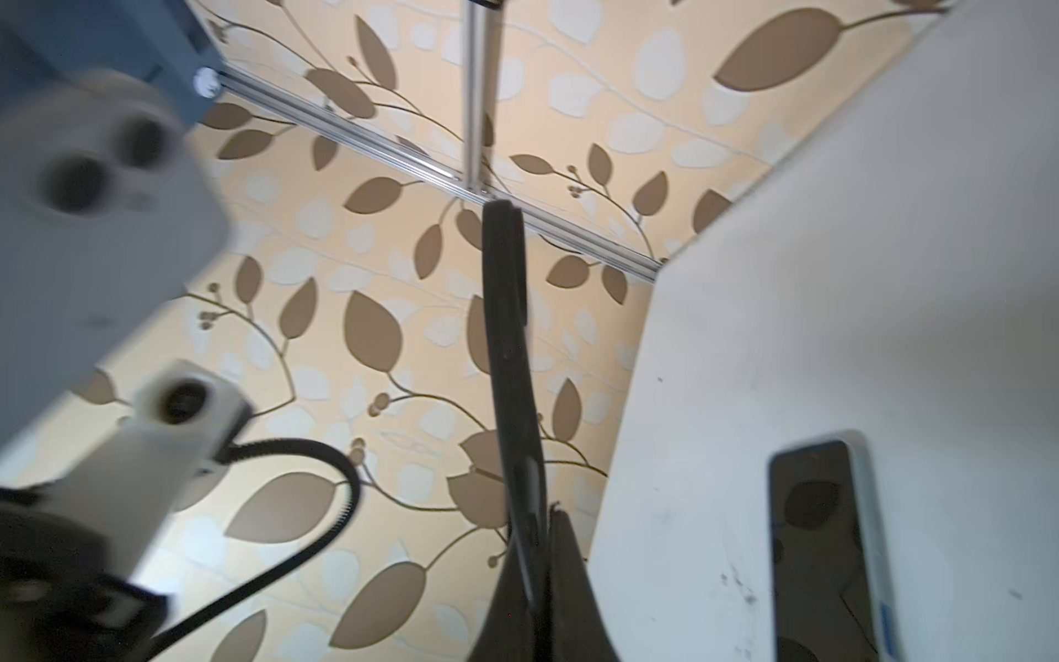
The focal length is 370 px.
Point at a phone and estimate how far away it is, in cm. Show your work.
Location: (833, 594)
Opposite edges: (772, 553), (883, 546)
Span in pixels = √((883 − 772)² + (553 − 546)²) = 111 px
Physical span ≈ 6.9 cm
Distance = focal length × physical span / span in pixels = 370 × 6.9 / 111 = 23.0 cm
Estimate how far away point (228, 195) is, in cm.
69.4
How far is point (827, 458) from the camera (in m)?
0.252
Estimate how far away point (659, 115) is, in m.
0.505
